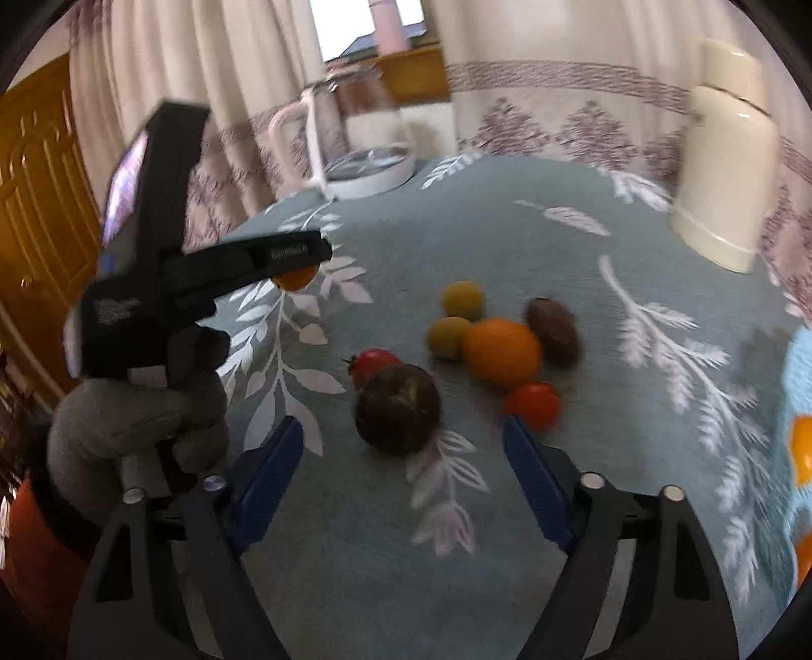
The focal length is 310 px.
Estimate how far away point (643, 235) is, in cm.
23.4
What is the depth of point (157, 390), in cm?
9.7
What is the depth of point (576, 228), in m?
0.25
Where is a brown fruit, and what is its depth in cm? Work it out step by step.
Position in the image: (399, 404)
Edges: (378, 448), (420, 368)
Span in pixels = sqrt((420 - 378)^2 + (448 - 368)^2) = 90 px
Actual span ≈ 4.3 cm
Depth = focal length * actual span / span in pixels = 310 * 4.3 / 90 = 14.8 cm
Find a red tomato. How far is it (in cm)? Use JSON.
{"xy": [534, 402], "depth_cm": 13.1}
